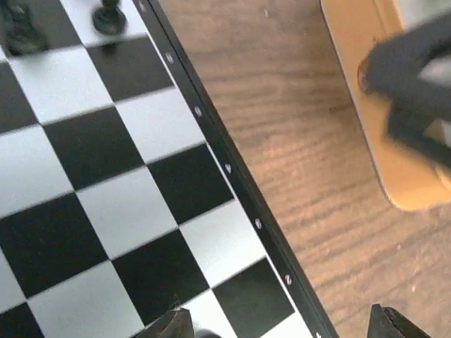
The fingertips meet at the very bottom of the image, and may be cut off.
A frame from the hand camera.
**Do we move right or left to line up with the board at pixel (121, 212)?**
left

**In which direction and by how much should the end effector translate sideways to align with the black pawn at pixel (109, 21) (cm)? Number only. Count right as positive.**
-8.2

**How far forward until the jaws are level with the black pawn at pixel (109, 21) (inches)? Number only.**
4.8

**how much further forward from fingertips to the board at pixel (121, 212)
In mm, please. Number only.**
70

